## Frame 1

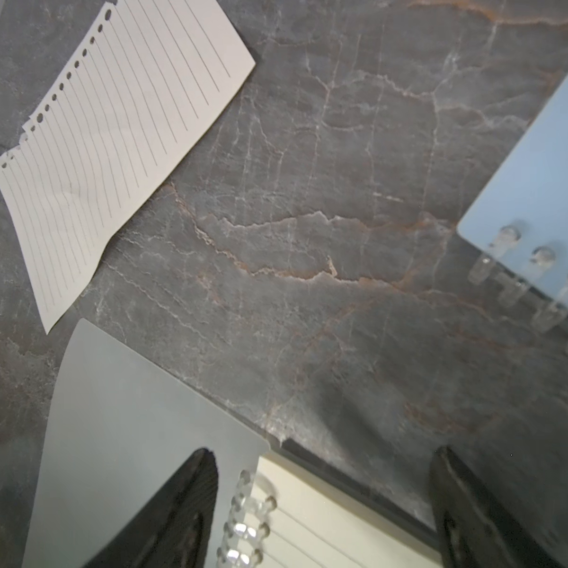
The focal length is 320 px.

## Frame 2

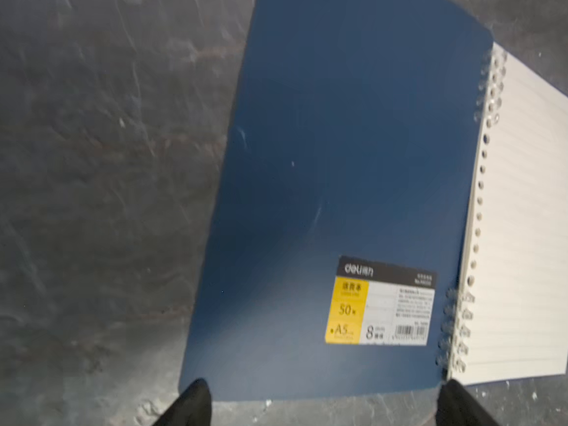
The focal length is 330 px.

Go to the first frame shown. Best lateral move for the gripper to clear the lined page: right.
